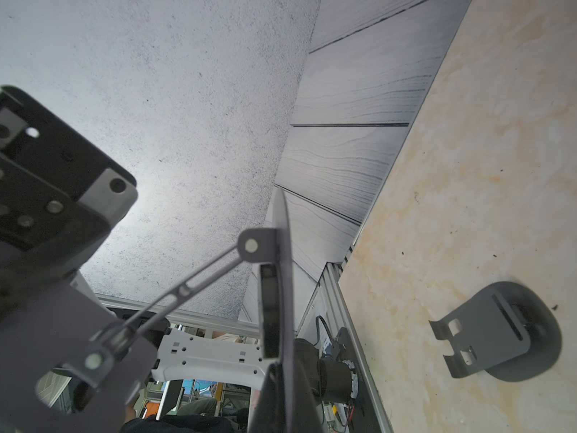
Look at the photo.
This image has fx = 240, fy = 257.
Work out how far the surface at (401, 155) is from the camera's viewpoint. 45.0 centimetres
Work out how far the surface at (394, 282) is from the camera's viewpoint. 38.5 centimetres
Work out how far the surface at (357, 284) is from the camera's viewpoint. 48.7 centimetres
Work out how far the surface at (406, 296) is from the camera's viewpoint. 35.2 centimetres
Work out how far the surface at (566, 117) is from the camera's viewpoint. 22.7 centimetres
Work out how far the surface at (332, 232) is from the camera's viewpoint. 62.1 centimetres
